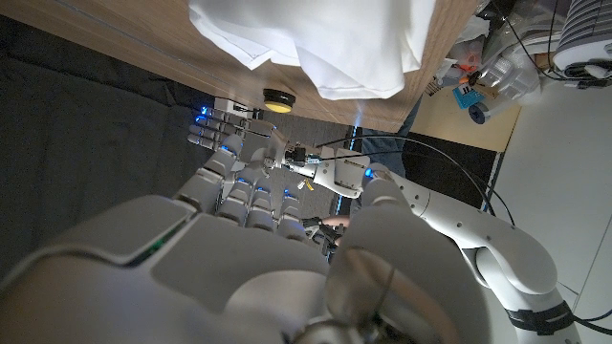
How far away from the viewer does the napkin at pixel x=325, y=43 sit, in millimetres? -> approx. 160 mm
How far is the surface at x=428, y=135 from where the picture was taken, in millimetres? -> approx. 1365 mm
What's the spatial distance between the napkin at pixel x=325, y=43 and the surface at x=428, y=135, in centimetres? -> approx. 145.5 cm
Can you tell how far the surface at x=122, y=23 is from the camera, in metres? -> approx. 0.305 m
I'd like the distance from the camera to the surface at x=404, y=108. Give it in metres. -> approx. 0.405 m
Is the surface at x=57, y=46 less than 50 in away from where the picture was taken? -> yes
